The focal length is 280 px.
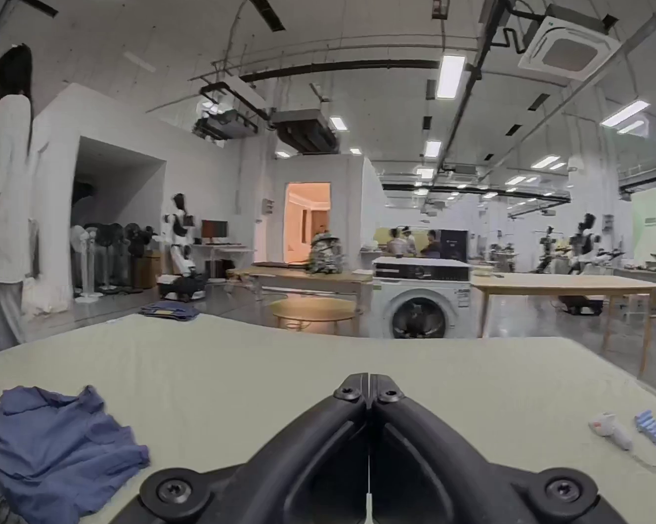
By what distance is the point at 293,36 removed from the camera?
4.811 metres

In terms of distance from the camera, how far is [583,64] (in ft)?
5.925

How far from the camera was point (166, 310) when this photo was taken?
3.984 feet

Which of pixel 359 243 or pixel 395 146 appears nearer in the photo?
pixel 359 243

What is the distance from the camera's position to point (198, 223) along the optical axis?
18.896 feet

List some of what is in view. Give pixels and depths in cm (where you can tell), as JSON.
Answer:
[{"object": "pale green desk", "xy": [252, 387], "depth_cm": 71.8}, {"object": "crumpled blue shirt", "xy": [59, 444]}, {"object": "worktop", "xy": [302, 387], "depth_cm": 73.6}]

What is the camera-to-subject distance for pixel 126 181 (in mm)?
5053

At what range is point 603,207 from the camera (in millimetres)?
4192

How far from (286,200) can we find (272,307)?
5.429 metres

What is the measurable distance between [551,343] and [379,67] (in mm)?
4496

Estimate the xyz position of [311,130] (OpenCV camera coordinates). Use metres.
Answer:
(-0.422, -2.819, 5.624)

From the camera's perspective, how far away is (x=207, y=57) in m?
5.399

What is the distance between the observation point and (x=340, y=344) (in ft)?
3.546

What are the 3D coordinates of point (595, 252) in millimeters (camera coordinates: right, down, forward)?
(3935, -116, 2860)

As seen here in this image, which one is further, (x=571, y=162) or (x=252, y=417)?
(x=571, y=162)

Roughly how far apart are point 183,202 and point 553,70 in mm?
5509

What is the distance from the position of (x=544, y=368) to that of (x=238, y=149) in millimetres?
7394

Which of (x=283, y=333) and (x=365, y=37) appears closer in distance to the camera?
(x=283, y=333)
